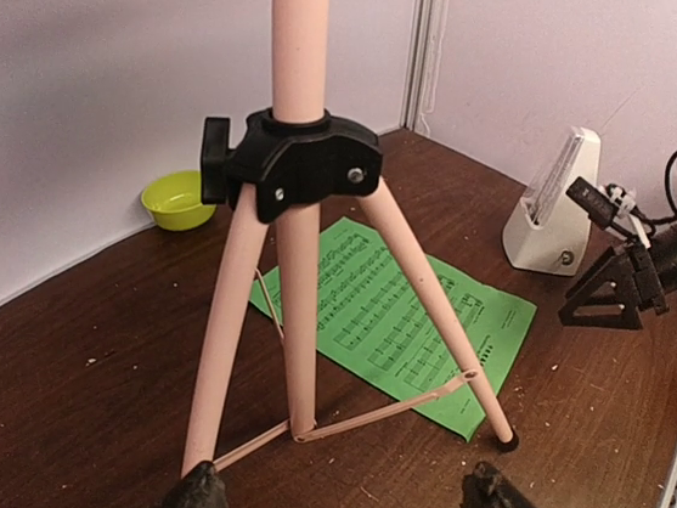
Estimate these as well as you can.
| the spot at (383, 354) depth value | 409 mm. |
| farther item, the spot at (364, 480) vs the spot at (366, 45) | The spot at (366, 45). |
| viewer distance to the spot at (619, 346) | 424 mm. |
| range to the spot at (568, 89) | 633 mm. |
| the spot at (242, 343) distance from viewpoint | 409 mm. |
| the spot at (601, 158) depth estimate | 640 mm. |
| line length the spot at (568, 89) to the spot at (366, 45) | 389 mm. |
| range the spot at (242, 343) to the spot at (383, 354) | 146 mm. |
